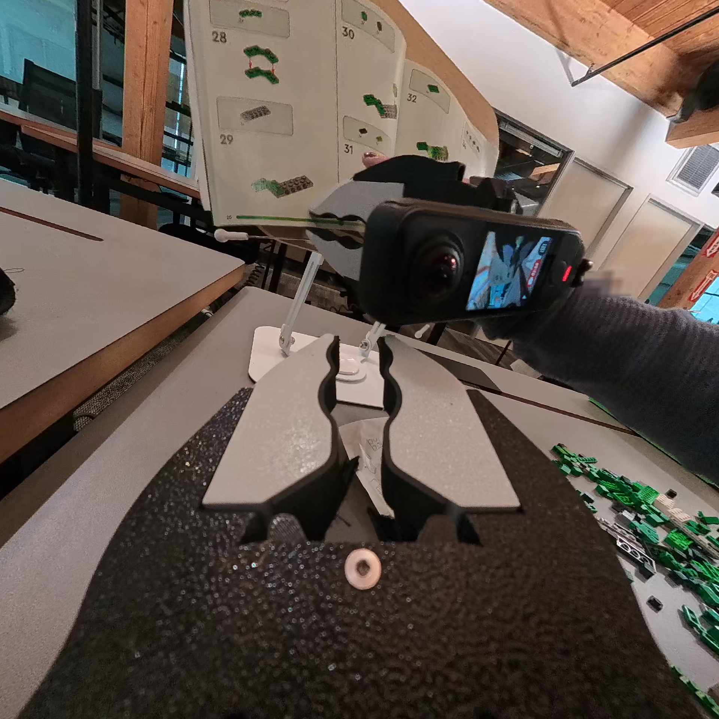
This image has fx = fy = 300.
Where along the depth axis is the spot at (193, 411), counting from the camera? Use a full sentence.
The spot at (193, 411) sits 256 millimeters from the camera.
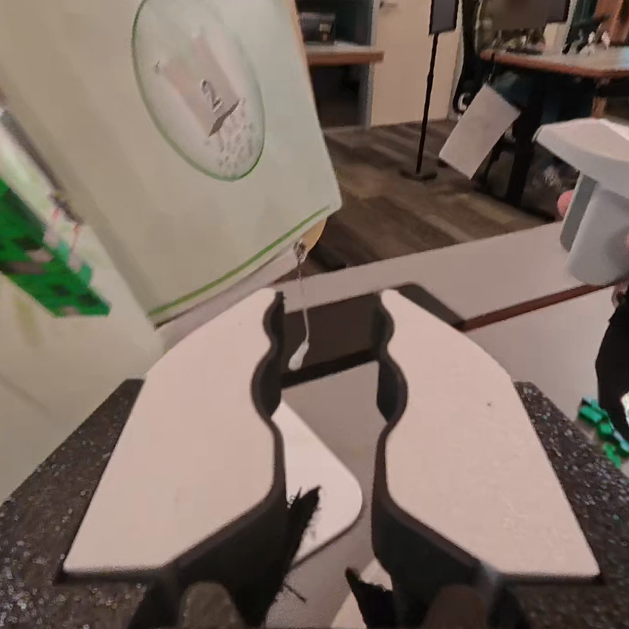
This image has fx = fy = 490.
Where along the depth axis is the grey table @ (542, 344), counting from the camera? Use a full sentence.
The grey table @ (542, 344) sits 506 millimeters from the camera.
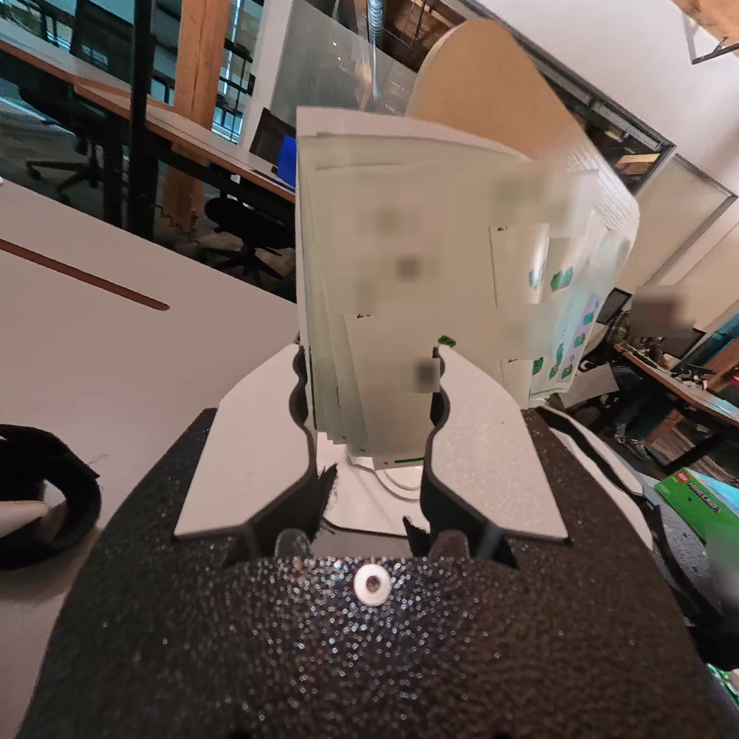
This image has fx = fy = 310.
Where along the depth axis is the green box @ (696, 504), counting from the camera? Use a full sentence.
The green box @ (696, 504) sits 640 millimeters from the camera.
